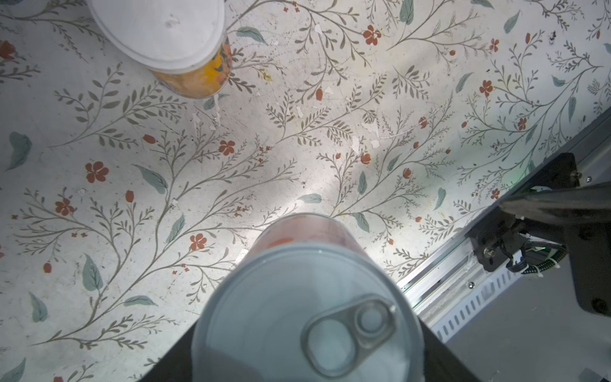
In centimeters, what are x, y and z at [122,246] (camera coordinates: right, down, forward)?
(-16.2, 4.5, 18.9)

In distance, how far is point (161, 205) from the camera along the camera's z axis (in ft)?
0.63

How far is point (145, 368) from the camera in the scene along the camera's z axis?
0.21 m

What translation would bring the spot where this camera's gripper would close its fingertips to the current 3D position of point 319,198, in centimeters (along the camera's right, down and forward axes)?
(1.5, -4.3, 13.5)

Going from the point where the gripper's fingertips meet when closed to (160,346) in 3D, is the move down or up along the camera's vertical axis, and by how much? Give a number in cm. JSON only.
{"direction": "down", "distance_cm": 9.0}

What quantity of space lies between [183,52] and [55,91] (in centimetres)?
13.1

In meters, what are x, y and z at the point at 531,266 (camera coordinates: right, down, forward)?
(0.326, 0.102, 0.310)

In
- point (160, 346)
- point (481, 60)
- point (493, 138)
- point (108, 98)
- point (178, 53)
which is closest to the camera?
point (178, 53)

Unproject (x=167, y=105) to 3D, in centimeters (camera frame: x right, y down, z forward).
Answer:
(-11.8, -6.8, 18.3)

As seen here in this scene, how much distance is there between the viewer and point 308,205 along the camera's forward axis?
227 mm

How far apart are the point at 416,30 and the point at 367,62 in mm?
68

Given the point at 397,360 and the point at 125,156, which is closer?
the point at 397,360

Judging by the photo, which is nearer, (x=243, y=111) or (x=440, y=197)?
(x=243, y=111)

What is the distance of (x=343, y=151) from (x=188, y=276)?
193 millimetres

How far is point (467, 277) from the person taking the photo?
0.30 meters

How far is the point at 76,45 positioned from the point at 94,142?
0.07 meters

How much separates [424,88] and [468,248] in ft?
0.69

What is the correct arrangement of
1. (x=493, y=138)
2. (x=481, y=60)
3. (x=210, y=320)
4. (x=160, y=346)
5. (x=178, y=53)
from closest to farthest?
(x=210, y=320) < (x=178, y=53) < (x=160, y=346) < (x=481, y=60) < (x=493, y=138)

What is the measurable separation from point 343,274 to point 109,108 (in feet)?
0.72

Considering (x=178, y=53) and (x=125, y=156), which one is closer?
(x=178, y=53)

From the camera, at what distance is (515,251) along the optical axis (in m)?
0.30

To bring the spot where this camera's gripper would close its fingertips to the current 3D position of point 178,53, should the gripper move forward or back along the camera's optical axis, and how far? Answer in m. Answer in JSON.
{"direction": "forward", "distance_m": 0.024}

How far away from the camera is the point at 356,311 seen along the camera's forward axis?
0.238ft

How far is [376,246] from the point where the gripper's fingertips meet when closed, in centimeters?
18.3

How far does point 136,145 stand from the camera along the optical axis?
0.18 m

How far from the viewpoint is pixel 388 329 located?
0.07 metres

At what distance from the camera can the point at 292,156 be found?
21.6cm
